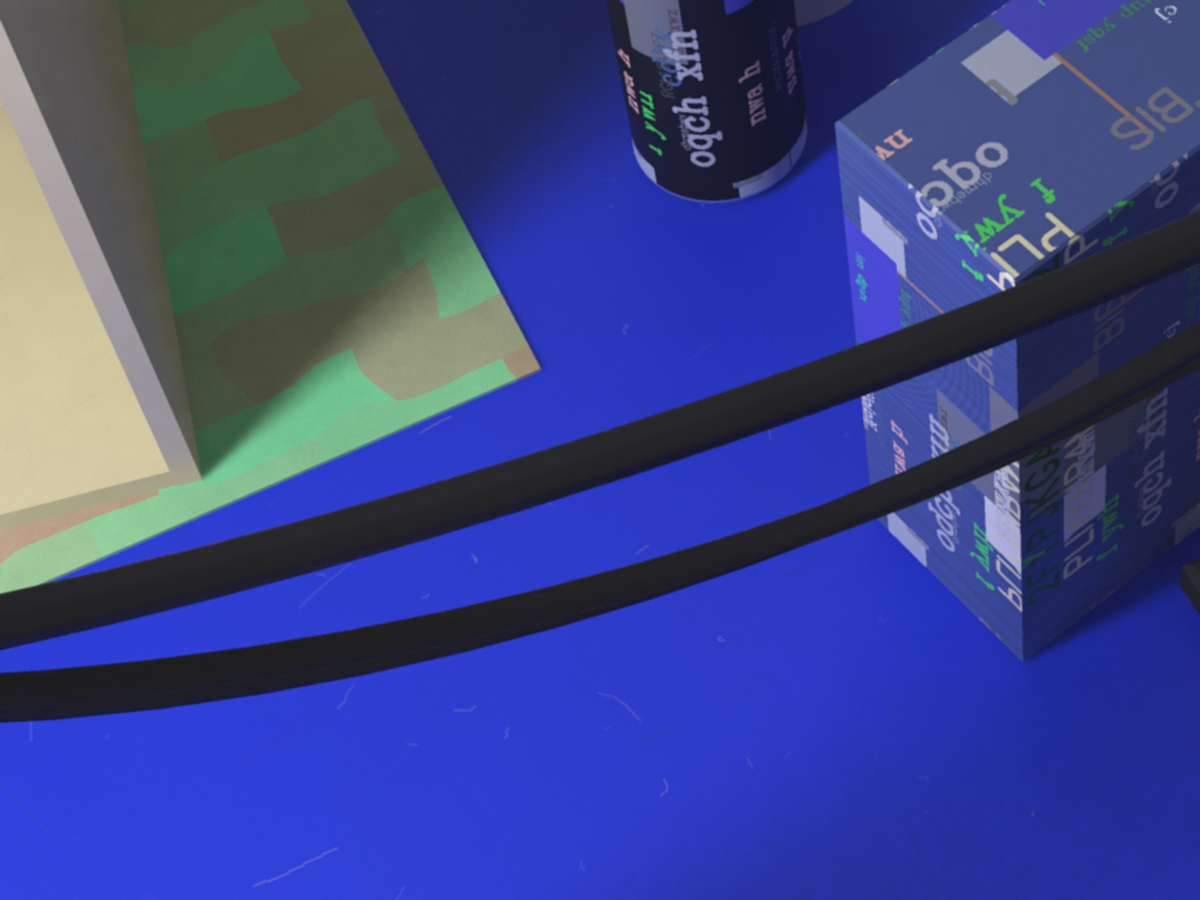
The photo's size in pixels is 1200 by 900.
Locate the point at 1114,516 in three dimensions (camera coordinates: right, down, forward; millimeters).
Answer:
(133, 17, 788)

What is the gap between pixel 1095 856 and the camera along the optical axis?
0.781 m

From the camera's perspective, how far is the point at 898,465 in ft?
2.635

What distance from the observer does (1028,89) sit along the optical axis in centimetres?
69.8

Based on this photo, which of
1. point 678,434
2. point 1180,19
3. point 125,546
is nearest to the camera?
point 678,434

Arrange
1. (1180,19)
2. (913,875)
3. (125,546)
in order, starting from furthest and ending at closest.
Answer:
(125,546)
(913,875)
(1180,19)

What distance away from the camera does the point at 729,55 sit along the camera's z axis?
33.55 inches

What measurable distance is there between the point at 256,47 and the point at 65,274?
104 millimetres

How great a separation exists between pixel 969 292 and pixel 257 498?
261mm

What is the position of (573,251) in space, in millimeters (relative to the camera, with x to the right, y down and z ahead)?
(-8, -59, 908)

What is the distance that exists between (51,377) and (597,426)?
163 millimetres

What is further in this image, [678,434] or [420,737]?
[420,737]

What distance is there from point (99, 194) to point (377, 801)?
0.178m

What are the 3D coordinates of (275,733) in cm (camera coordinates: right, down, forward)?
(-8.9, 7.7, 83.2)

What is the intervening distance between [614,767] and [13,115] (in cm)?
23.3

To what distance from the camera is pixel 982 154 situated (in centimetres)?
69.0

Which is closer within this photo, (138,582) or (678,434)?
(138,582)

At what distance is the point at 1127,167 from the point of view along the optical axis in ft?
2.240

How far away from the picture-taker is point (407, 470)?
873 mm

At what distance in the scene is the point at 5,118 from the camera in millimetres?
954

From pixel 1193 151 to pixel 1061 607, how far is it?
0.538ft

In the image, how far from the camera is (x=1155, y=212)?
0.690 meters

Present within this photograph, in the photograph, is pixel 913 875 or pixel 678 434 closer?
pixel 678 434
